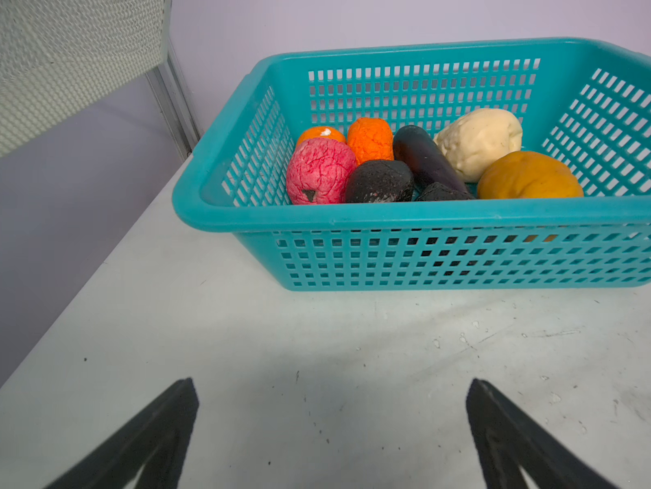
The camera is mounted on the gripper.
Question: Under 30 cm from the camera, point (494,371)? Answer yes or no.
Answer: yes

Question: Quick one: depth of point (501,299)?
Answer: about 20.6 cm

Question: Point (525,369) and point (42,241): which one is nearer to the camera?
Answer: point (525,369)

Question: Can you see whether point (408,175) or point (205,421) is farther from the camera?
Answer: point (408,175)

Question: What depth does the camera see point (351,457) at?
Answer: about 15.4 cm

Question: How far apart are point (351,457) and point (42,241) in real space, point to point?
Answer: about 30.9 cm

